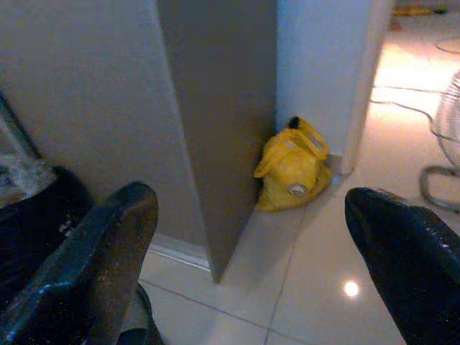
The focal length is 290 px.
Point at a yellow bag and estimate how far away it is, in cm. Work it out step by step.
Location: (292, 167)
Edge pixels: (261, 192), (325, 142)
Apparent size = √((325 − 261)² + (192 − 142)²) = 81 px
Actual size ≈ 27.7 cm
Depth = focal length × actual size ÷ apparent size = 290 × 27.7 ÷ 81 = 99.2 cm
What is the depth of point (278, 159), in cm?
92.2
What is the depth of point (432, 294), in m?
0.06
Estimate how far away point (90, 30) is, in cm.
51.6
